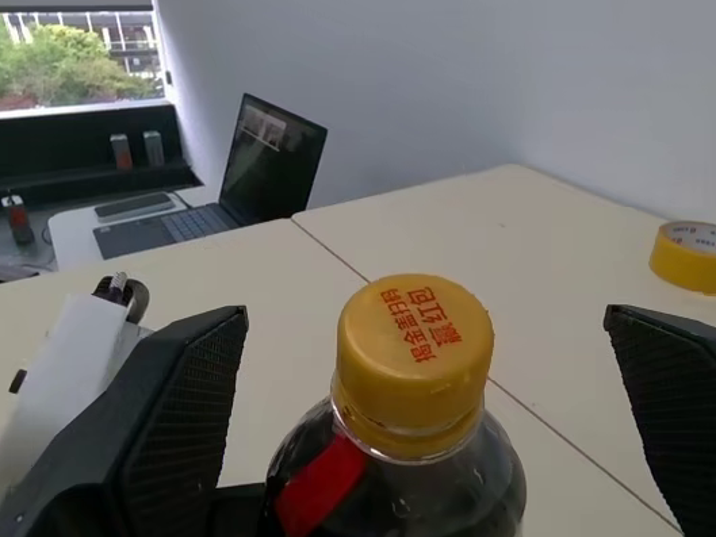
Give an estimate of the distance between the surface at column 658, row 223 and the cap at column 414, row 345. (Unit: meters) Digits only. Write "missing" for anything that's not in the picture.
0.682
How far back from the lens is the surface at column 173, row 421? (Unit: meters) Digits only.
0.069
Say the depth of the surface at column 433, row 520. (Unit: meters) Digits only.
0.094
